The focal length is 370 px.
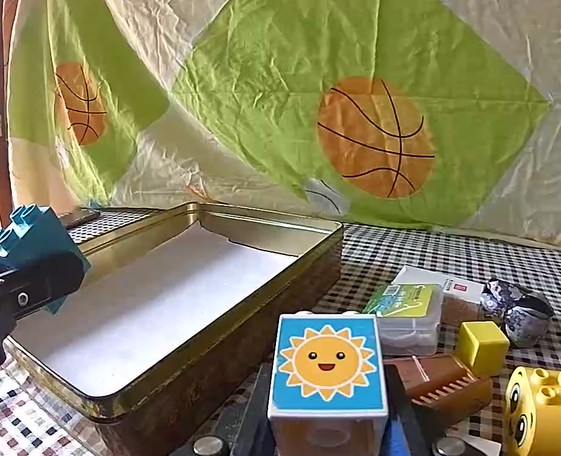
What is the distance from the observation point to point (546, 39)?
0.349m

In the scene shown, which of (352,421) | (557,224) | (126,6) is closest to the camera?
(352,421)

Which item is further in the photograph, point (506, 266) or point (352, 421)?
point (506, 266)

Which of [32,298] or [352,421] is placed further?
[32,298]

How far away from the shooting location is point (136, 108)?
569 millimetres

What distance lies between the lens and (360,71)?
0.442m

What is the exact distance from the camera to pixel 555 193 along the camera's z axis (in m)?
0.399

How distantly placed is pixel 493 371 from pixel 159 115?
0.571m

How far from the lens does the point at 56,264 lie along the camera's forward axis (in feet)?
0.458

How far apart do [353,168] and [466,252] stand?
7.21 inches

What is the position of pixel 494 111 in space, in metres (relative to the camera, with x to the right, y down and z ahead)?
(0.265, -0.159, 0.402)

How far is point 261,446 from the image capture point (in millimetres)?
78

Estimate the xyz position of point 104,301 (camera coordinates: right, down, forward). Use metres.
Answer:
(-0.155, 0.059, 0.296)

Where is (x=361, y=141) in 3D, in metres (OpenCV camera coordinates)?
(0.102, -0.114, 0.466)

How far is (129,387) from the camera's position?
0.135m

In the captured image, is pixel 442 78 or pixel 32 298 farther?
pixel 442 78

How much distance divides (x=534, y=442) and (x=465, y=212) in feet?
1.250

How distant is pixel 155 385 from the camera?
0.485 ft

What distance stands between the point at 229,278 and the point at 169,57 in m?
0.377

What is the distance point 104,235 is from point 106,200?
1.052 feet

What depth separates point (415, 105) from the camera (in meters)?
0.433

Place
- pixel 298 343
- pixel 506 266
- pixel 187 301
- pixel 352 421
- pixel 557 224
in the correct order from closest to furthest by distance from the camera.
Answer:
pixel 352 421, pixel 298 343, pixel 187 301, pixel 506 266, pixel 557 224

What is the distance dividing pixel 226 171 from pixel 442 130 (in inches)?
12.57
